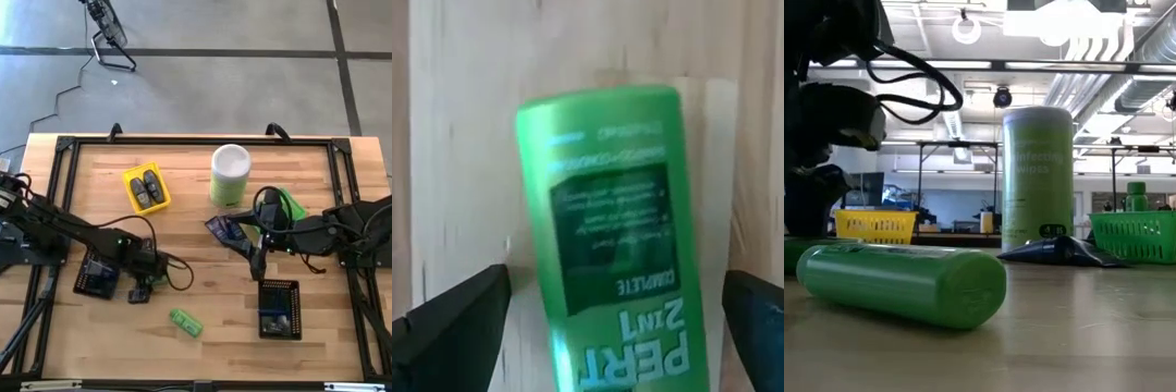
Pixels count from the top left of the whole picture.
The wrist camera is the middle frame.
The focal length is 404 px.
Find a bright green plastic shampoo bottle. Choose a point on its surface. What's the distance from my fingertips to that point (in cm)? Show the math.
Where the fingertips would meet: pixel (616, 294), depth ~ 11.0 cm
Bright green plastic shampoo bottle: pixel (612, 251), depth ~ 7.8 cm
Forward = object depth - fingertip depth = 7.8 - 11.0 = -3.2 cm
Right of the fingertips ~ -0.4 cm
Down from the fingertips ~ -1.4 cm
Total distance = sqrt(forward**2 + right**2 + down**2) = sqrt((-3.2)**2 + (-0.4)**2 + (-1.4)**2) = 3.5 cm
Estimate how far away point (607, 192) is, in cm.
7.6
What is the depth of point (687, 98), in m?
0.096
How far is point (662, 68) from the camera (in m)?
0.094
